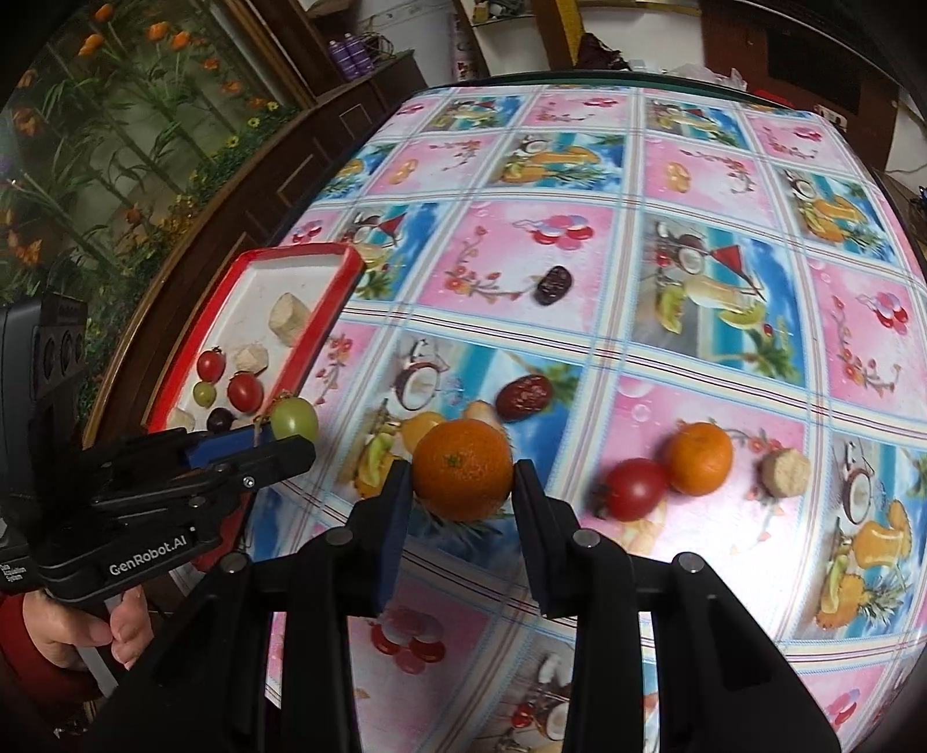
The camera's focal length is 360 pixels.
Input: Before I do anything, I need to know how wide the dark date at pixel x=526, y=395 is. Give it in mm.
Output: Something like 20mm.
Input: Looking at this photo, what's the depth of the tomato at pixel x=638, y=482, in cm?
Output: 13.4cm, roughly.
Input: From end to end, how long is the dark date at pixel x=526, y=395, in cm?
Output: 3.2cm end to end.
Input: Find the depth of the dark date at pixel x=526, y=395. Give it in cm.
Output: The depth is 17.9cm.
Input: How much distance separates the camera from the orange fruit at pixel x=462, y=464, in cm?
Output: Close to 11.2cm.
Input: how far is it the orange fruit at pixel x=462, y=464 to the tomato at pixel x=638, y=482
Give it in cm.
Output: roughly 8.0cm
